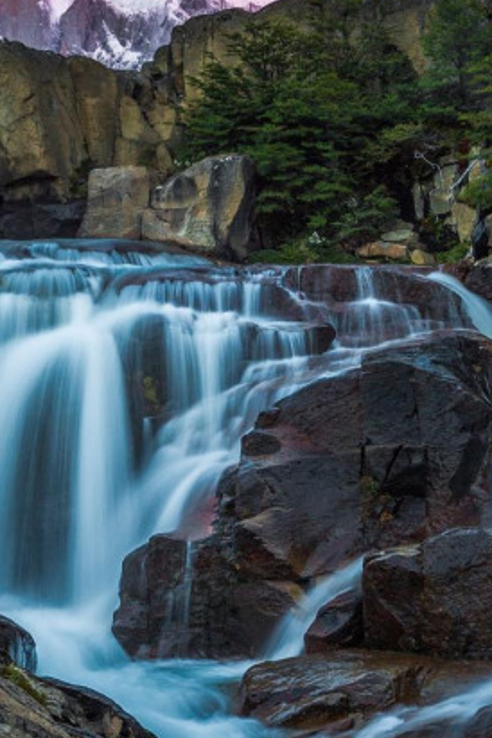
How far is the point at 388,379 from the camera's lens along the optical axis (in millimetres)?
15058

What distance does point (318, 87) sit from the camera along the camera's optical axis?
1289 inches

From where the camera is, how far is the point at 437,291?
21640 millimetres

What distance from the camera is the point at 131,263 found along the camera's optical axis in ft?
87.1

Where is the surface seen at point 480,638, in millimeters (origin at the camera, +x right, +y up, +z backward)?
(2659, -3036, -12056)

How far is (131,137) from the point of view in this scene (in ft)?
122

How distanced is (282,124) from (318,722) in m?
25.0

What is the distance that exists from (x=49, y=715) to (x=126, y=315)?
15119 mm

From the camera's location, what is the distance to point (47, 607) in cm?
1509

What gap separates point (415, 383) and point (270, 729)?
590 centimetres

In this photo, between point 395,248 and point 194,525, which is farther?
point 395,248

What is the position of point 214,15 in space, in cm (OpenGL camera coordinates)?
(-130, 1482, -4147)

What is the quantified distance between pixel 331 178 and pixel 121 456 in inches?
688

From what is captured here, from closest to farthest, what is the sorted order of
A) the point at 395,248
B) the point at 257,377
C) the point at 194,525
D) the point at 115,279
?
the point at 194,525, the point at 257,377, the point at 115,279, the point at 395,248

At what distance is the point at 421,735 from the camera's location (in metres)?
10.4

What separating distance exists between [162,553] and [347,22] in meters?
30.3

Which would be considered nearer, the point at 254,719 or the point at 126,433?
the point at 254,719

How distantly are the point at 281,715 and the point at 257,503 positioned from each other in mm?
3671

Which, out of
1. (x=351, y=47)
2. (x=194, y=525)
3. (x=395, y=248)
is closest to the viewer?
(x=194, y=525)

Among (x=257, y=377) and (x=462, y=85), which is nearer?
(x=257, y=377)

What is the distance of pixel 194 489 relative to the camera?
16.1 m

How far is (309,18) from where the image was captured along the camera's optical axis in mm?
39476

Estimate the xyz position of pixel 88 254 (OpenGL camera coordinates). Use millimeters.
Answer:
(-4112, 3004, -26391)
